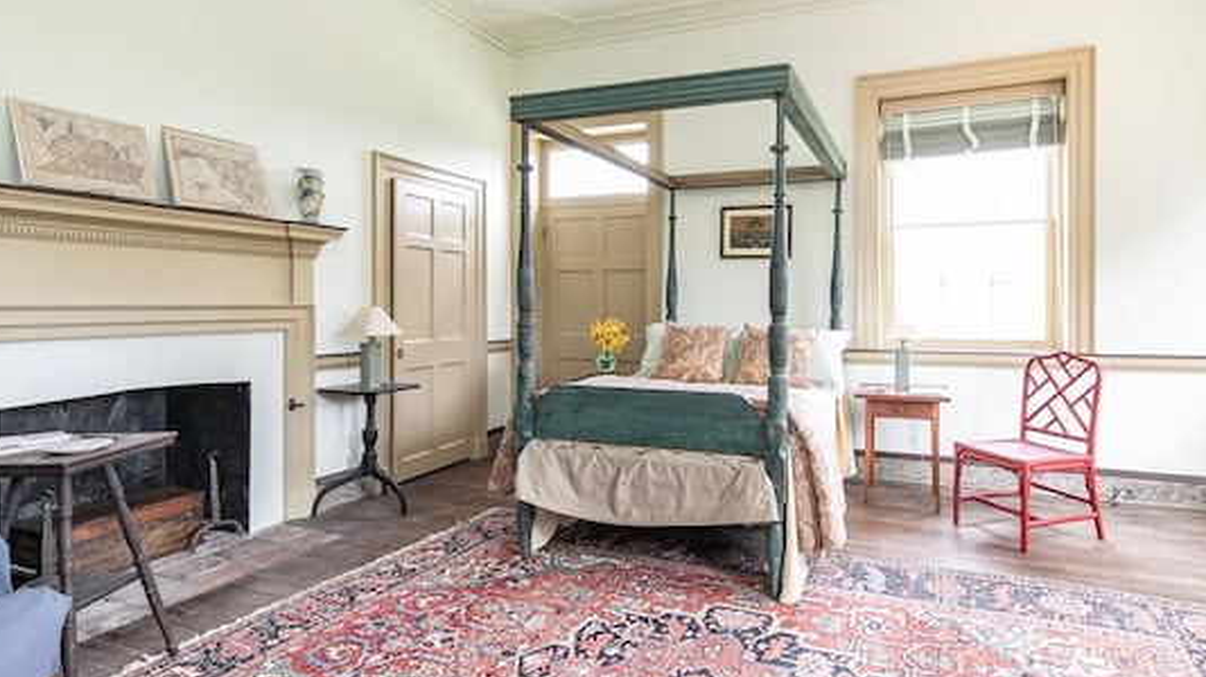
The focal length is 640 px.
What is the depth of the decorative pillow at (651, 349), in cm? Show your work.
Edges: (658, 322), (646, 377)
Actual size: about 38.1 cm
Size in the image = sqrt((658 - 646)^2 + (377 - 322)^2) = 56 px
Distance from the camera = focal length * actual size / size in the image = 640 * 38.1 / 56 = 435.4 cm
